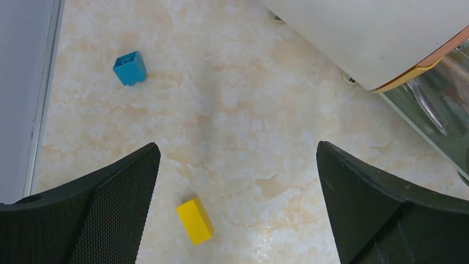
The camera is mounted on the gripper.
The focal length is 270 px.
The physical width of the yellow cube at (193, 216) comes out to 1 inch.
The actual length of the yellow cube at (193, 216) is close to 2 inches.
